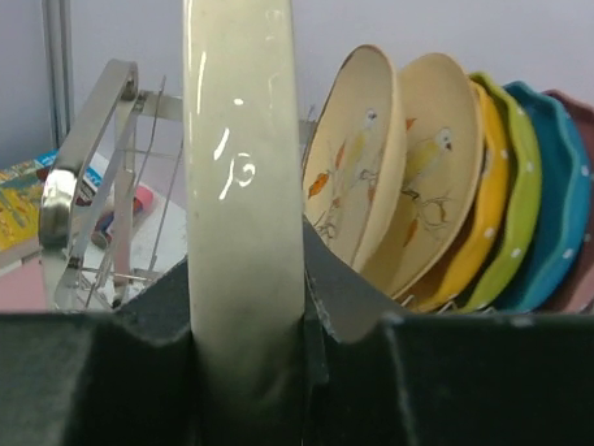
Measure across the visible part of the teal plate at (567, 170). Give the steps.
Real span ~ 14.0 cm
Opposite edges: (540, 305), (550, 97)
Span in the image = sqrt((550 - 540)**2 + (305 - 97)**2) = 208 px
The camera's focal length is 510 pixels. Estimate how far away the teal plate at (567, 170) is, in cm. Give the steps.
Distance = focal length * real span / span in the image = 510 * 14.0 / 208 = 34.3 cm
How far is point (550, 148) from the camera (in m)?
0.33
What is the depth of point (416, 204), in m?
0.37
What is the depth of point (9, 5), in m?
0.73
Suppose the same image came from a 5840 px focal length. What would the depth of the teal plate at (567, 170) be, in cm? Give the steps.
Distance = focal length * real span / span in the image = 5840 * 14.0 / 208 = 393.1 cm
